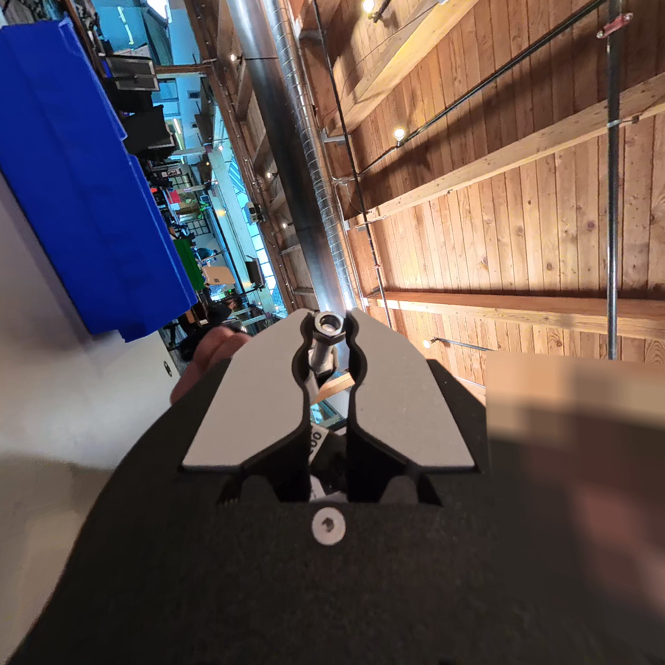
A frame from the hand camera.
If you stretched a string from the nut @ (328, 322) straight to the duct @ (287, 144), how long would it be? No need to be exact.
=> About 4853 mm.
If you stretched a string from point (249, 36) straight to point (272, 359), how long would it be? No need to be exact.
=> About 5494 mm.
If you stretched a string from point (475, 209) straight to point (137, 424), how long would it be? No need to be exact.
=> About 3281 mm.
